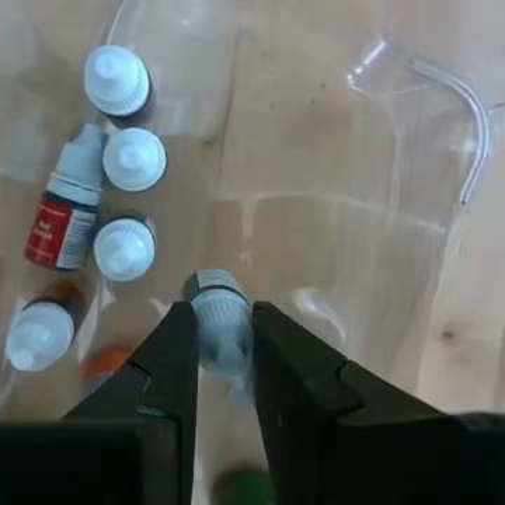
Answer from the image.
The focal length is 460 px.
With a horizontal ruler's zero at the left edge of the photo, which has the larger reading, the cap at (x=136, y=152) or the bottle at (x=58, y=243)? the cap
Suppose the frame gets spun around a half turn. Would the cap at (x=136, y=152) then be to the right or left of the bottle at (x=58, y=243)? left
A caption banner slides in from one edge of the photo. From which edge, bottom or top, must it come to cover the cap at (x=136, y=152) before the bottle at (x=58, y=243)? top
Treated as a south-up map, would the cap at (x=136, y=152) lie to the south of the bottle at (x=58, y=243)? yes
